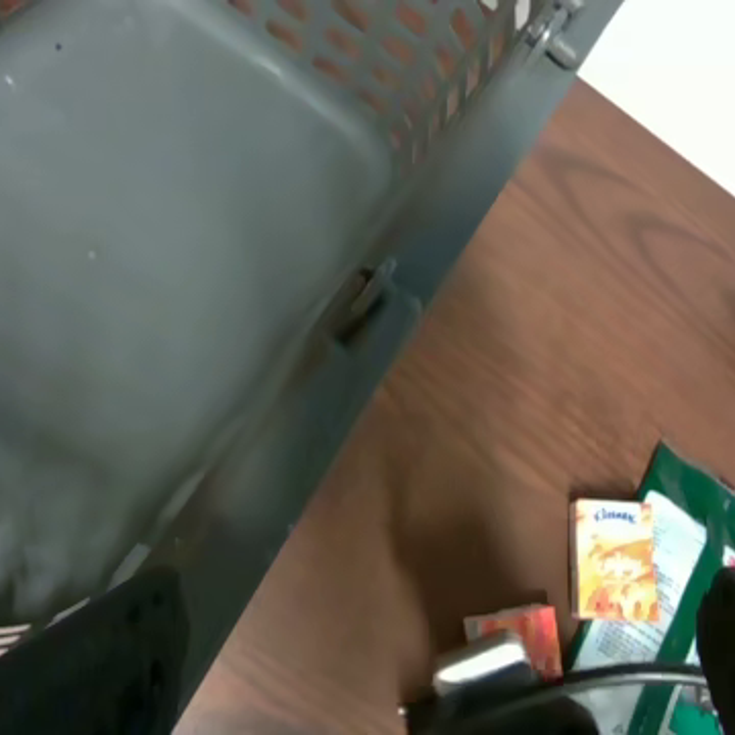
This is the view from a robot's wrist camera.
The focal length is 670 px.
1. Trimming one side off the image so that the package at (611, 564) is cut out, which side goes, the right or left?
right
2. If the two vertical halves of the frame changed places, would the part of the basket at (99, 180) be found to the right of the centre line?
yes
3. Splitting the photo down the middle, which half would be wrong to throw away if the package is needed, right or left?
right
